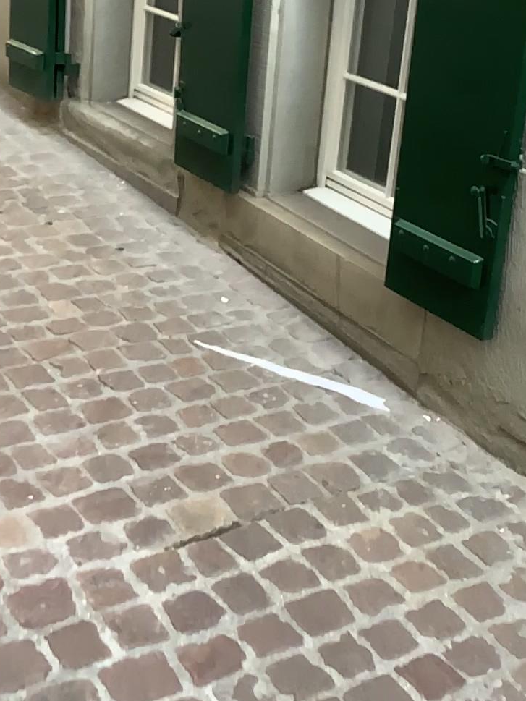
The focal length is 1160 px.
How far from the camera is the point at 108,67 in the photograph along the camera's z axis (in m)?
4.20

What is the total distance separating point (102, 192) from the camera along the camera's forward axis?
3.84m

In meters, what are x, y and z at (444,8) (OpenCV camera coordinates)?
(0.39, -0.73, 2.39)

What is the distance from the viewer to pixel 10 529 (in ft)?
7.08

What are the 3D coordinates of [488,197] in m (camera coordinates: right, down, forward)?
(0.47, -0.32, 2.39)

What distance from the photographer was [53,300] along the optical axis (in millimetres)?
3050

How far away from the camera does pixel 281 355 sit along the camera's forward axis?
2913 millimetres

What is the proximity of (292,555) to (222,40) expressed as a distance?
174cm

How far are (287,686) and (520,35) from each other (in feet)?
4.22

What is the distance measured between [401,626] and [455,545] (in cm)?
28

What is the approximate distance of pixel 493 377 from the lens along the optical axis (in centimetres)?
253

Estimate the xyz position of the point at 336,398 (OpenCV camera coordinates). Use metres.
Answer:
(0.17, 0.11, 2.74)

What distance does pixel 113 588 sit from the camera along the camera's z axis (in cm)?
204

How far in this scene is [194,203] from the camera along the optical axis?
3632 millimetres

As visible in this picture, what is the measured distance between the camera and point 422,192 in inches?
101
